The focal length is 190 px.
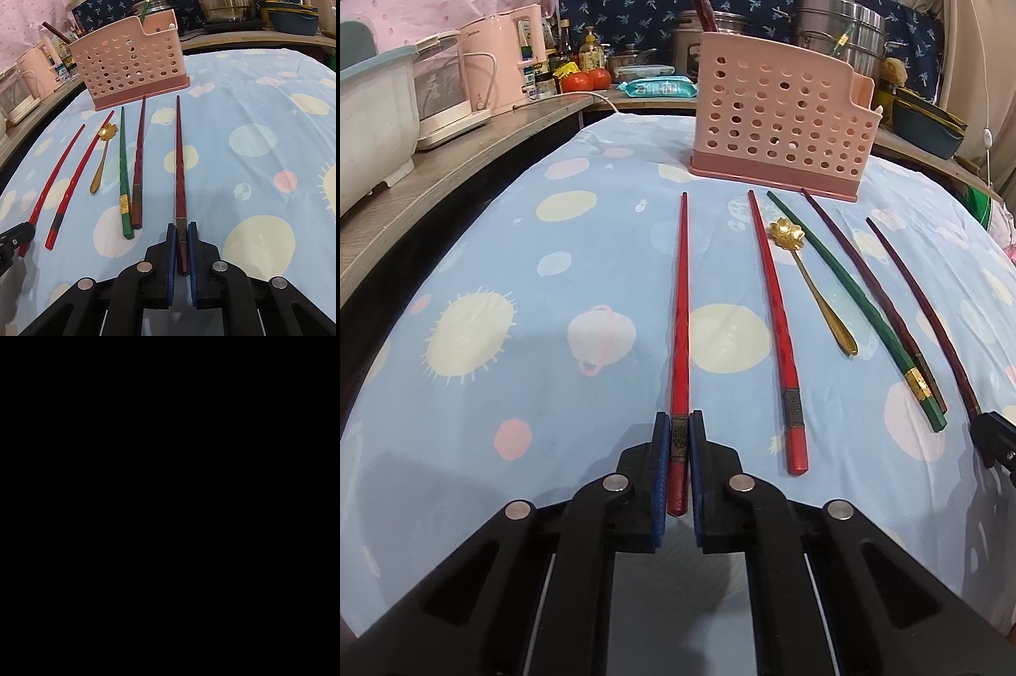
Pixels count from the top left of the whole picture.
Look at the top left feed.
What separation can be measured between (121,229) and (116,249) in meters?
0.017

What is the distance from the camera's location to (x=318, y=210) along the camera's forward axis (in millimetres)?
101

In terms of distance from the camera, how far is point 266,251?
0.097m

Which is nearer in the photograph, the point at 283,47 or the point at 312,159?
the point at 312,159

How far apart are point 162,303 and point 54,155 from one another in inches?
11.72

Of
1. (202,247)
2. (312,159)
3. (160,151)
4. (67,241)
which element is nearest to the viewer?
(202,247)

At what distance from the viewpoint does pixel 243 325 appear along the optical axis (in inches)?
1.51

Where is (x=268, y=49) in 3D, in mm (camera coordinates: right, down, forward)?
(273, -343, 411)

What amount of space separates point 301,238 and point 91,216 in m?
0.170

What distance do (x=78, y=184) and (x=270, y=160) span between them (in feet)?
0.648

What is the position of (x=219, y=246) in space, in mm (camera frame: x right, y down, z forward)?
(32, 50, 110)

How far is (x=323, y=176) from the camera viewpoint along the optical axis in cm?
11.5

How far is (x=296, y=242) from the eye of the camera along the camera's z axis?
0.093m

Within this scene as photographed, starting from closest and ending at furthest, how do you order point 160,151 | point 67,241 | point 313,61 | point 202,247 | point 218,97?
1. point 202,247
2. point 67,241
3. point 160,151
4. point 218,97
5. point 313,61

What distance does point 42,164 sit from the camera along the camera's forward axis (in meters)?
0.275

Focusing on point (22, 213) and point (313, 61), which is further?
point (313, 61)

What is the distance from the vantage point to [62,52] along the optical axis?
0.832 m

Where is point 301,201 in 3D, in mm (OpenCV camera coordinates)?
(94, 23, 110)

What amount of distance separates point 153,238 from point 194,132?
0.119 m

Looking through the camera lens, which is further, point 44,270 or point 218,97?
point 218,97

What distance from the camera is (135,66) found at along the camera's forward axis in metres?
0.283

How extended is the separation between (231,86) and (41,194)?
309 mm

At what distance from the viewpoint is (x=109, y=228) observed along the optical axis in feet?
0.486
